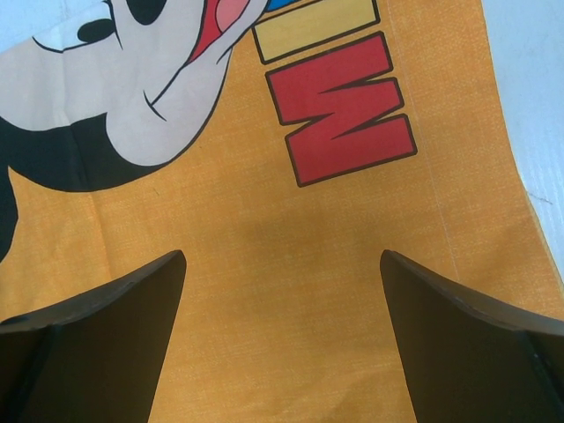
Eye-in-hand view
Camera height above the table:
21.5 cm
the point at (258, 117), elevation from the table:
0.0 cm
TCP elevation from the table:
7.1 cm
